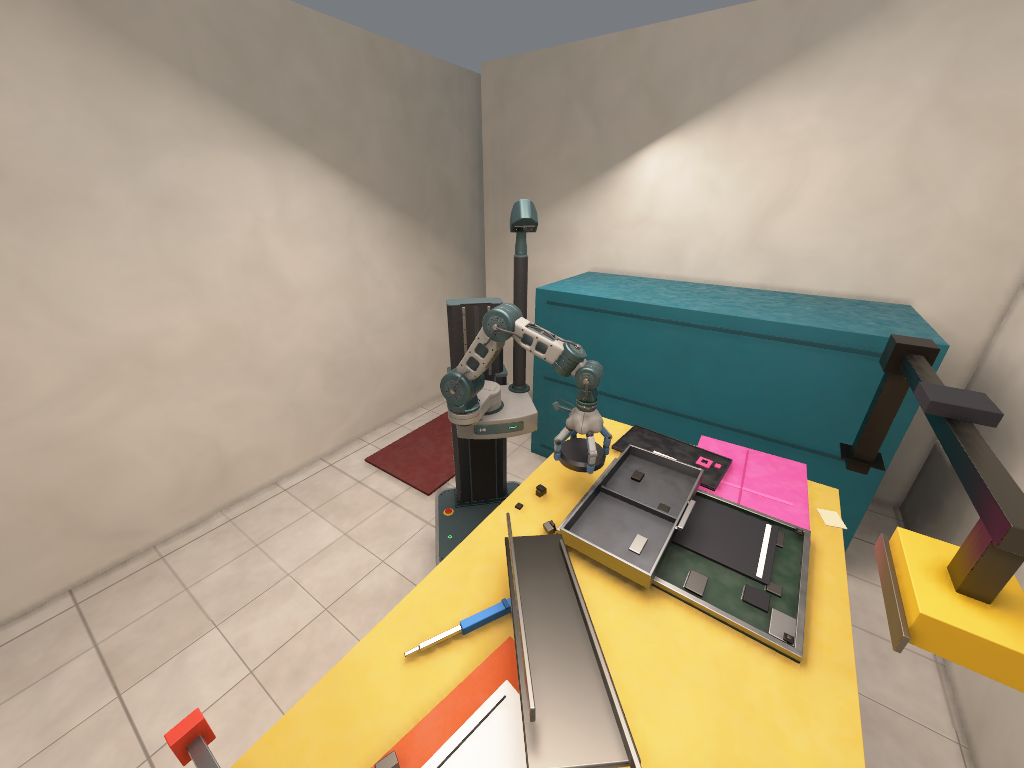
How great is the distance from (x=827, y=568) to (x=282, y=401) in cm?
257.0

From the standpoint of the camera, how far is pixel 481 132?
312.3cm

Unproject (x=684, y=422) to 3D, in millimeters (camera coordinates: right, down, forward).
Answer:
(889, 198, 2016)

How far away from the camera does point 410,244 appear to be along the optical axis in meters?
2.819

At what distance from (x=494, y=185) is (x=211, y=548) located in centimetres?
290.1

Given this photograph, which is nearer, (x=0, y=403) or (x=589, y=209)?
(x=0, y=403)

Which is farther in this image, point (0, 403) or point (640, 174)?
point (640, 174)

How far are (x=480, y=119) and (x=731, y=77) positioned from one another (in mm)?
1817

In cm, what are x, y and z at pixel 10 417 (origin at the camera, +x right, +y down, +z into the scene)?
(-190.2, 12.7, 148.4)

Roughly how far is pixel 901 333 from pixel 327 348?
2.838 m

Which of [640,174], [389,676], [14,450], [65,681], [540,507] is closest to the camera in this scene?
[389,676]

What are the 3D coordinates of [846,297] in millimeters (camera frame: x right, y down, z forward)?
(1750, -453, 2048)

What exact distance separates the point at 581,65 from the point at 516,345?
2019 mm

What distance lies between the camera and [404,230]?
2.747 m

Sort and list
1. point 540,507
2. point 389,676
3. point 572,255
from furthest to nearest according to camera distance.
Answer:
point 572,255
point 540,507
point 389,676

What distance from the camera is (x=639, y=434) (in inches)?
59.65

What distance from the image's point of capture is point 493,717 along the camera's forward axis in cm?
66.5

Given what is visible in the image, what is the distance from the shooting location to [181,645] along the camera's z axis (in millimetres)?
1533

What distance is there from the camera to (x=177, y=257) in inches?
69.74

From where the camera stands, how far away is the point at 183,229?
1.765 meters

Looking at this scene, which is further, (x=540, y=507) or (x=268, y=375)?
(x=268, y=375)

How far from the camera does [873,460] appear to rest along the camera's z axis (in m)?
1.371

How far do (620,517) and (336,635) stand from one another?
50.60 inches
